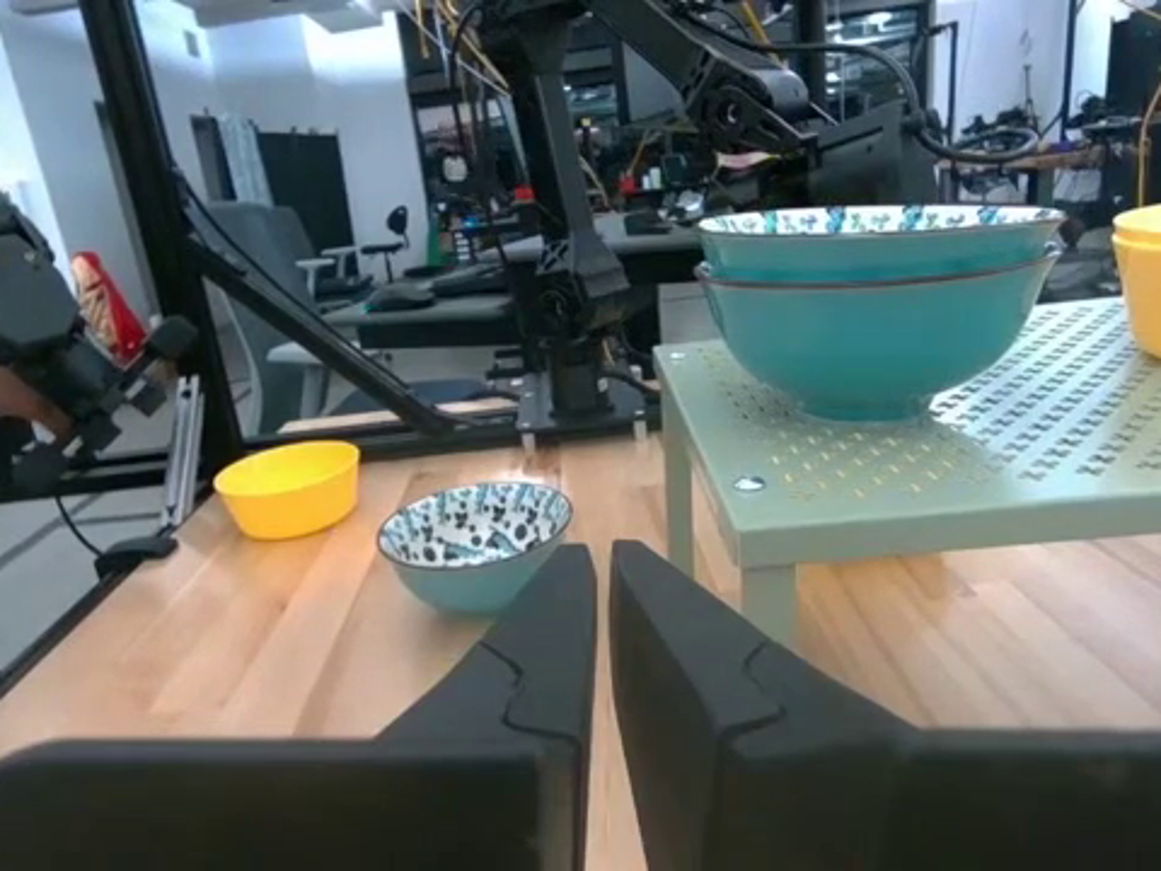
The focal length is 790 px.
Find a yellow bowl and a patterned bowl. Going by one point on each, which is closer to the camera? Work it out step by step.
Yellow bowl: at (289, 487), depth ≈ 60.9 cm
Patterned bowl: at (842, 243), depth ≈ 22.9 cm
Comparison: 22.9 < 60.9
Answer: patterned bowl
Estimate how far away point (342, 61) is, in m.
5.415
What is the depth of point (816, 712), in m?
0.061
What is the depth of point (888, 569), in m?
0.470
